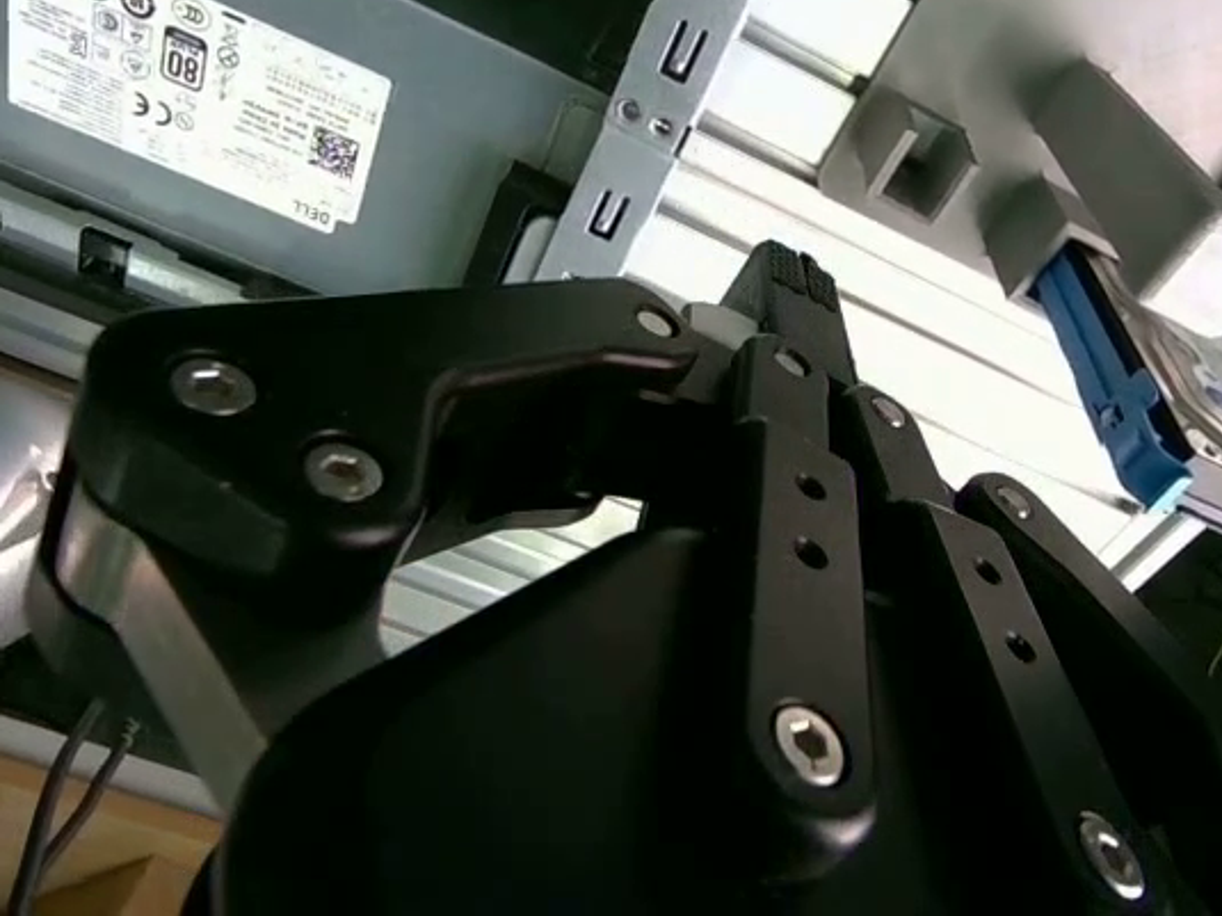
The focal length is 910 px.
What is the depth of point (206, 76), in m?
0.192
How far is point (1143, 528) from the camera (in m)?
0.461
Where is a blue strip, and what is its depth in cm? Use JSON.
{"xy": [1120, 396], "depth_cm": 26.7}
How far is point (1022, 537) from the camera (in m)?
0.113
